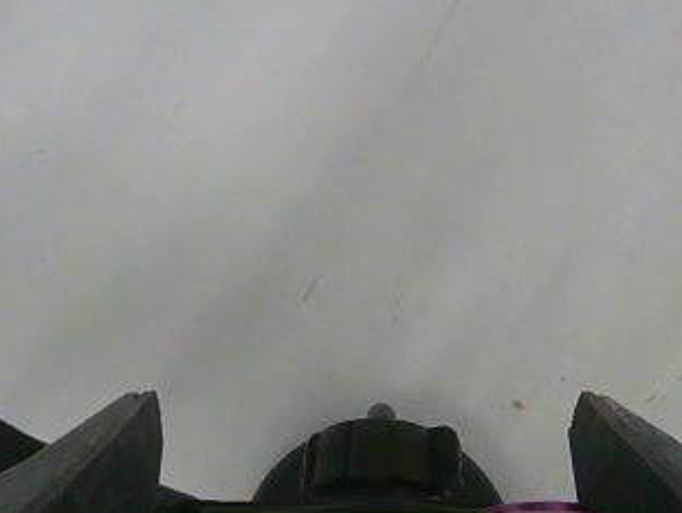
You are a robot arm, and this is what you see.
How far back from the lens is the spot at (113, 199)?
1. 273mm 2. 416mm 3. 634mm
2. 416mm
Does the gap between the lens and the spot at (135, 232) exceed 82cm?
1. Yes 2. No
2. No
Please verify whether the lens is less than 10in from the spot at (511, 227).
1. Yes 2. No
2. No
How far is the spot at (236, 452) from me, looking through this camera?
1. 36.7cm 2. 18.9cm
1. 36.7cm
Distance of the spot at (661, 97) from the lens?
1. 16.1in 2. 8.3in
1. 16.1in
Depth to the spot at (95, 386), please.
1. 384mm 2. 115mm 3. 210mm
1. 384mm
